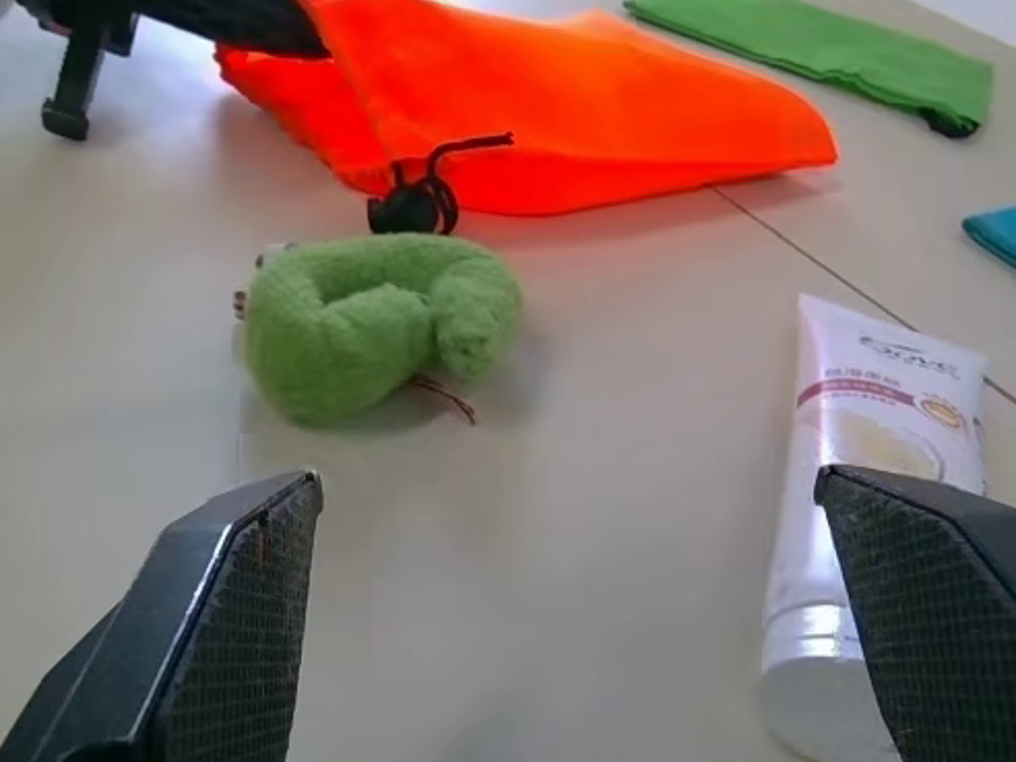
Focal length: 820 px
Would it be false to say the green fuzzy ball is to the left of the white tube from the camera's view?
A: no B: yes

A

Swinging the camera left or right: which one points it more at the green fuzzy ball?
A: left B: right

A

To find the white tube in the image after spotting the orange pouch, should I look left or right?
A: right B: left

A

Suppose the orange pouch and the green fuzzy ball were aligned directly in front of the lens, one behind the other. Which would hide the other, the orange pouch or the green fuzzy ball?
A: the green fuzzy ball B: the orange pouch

A

